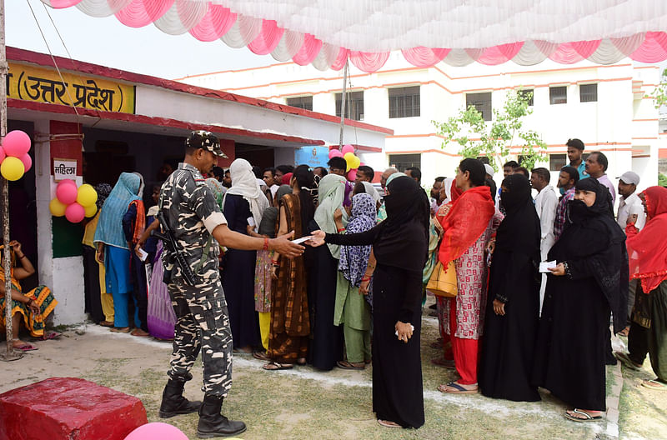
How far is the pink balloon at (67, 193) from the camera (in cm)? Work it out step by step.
Edges: (66, 178), (66, 205)
Real size ≈ 29.5 cm
Size in pixels = 205 - 178 = 27 px
Focal length ≈ 510 px
Distance = focal length × real size / size in pixels = 510 × 29.5 / 27 = 557.2 cm
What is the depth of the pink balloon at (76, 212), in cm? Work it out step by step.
Edges: (75, 202), (75, 223)
Real size ≈ 23.7 cm
Size in pixels = 223 - 202 = 21 px
Distance = focal length × real size / size in pixels = 510 × 23.7 / 21 = 575.6 cm
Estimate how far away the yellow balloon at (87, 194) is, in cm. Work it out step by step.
Edges: (87, 183), (87, 207)
Real size ≈ 26.8 cm
Size in pixels = 207 - 183 = 24 px
Distance = focal length × real size / size in pixels = 510 × 26.8 / 24 = 569.5 cm
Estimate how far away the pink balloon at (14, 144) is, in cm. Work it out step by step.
Edges: (1, 144), (31, 144)
Real size ≈ 26.6 cm
Size in pixels = 31 - 1 = 30 px
Distance = focal length × real size / size in pixels = 510 × 26.6 / 30 = 452.2 cm
